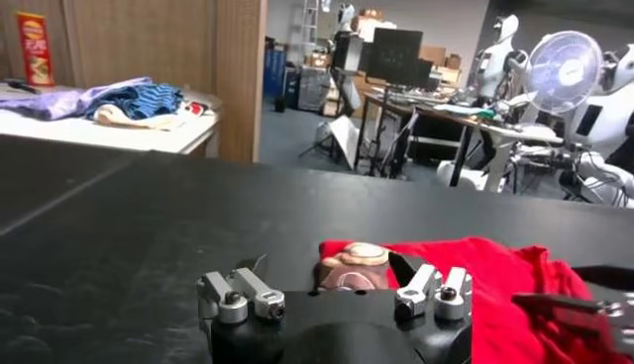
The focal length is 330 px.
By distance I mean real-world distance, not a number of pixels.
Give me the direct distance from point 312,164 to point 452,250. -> Estimated: 291.4 centimeters.
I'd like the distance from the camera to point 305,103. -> About 640.1 centimeters.
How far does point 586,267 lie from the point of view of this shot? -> Around 40.2 centimeters.
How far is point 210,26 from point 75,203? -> Best guess: 107.1 centimeters.
